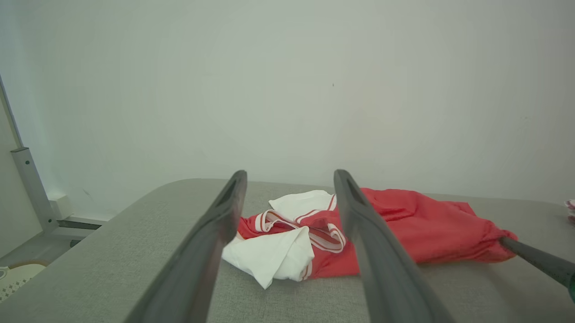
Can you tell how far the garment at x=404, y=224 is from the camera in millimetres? approximately 349 mm
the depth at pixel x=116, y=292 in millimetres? approximately 257 mm
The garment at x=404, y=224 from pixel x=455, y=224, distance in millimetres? approximately 69 mm
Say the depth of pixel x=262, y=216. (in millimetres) approximately 307 mm
